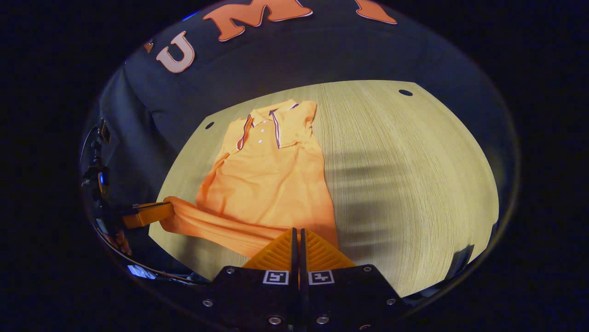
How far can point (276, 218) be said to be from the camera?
0.224 meters

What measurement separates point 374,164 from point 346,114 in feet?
0.617

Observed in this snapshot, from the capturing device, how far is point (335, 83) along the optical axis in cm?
48.2

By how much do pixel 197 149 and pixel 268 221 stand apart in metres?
0.463

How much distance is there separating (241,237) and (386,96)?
1.806 ft

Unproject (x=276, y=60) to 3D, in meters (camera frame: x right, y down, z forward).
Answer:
(-0.068, -0.464, 0.407)

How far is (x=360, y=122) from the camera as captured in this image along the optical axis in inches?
12.20

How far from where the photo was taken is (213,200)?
10.91 inches

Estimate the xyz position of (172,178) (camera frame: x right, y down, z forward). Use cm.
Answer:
(-47.2, 3.4, 42.8)

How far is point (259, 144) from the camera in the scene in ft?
1.169

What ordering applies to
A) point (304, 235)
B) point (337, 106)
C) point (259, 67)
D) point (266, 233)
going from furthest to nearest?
point (259, 67)
point (337, 106)
point (266, 233)
point (304, 235)

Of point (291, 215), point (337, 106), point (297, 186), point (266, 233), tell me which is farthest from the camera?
point (337, 106)

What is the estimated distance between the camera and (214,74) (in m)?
0.448

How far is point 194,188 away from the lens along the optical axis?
0.343m

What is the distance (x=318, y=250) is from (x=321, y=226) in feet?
0.320

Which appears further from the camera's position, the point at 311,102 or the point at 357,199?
the point at 311,102

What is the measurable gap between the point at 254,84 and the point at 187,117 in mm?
395

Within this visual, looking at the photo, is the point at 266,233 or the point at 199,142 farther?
the point at 199,142

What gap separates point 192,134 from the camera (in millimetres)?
611

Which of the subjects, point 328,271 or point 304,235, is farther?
point 304,235

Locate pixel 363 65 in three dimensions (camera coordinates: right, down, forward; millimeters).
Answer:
(259, -451, 379)

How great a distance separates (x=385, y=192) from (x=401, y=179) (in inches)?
1.58

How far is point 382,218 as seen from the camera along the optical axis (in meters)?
0.177
